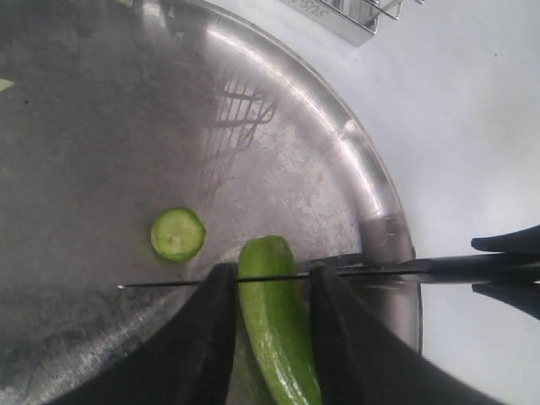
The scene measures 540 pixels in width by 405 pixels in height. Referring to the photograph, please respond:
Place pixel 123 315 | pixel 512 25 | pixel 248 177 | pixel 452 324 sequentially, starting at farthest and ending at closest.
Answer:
pixel 512 25, pixel 452 324, pixel 248 177, pixel 123 315

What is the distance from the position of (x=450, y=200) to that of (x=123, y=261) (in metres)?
0.238

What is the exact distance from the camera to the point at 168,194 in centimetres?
17.9

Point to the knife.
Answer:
[472, 268]

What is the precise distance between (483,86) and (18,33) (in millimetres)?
353

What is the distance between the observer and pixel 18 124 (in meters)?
0.157

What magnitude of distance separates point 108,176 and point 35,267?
42 millimetres

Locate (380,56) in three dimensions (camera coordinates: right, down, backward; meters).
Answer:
(0.083, -0.094, -0.308)

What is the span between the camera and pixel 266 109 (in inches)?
8.54

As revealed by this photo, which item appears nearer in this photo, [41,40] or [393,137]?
[41,40]

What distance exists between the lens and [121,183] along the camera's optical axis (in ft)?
0.559

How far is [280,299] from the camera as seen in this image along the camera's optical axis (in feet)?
0.481

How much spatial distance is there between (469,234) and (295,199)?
0.165 m

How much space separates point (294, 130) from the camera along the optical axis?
0.731ft

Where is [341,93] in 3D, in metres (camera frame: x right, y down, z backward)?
(0.048, -0.060, -0.276)

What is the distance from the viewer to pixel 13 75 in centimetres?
15.6

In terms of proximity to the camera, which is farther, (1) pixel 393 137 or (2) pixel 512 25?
(2) pixel 512 25

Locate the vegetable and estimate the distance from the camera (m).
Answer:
(282, 346), 0.138 m

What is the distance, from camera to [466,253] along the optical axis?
0.982 ft
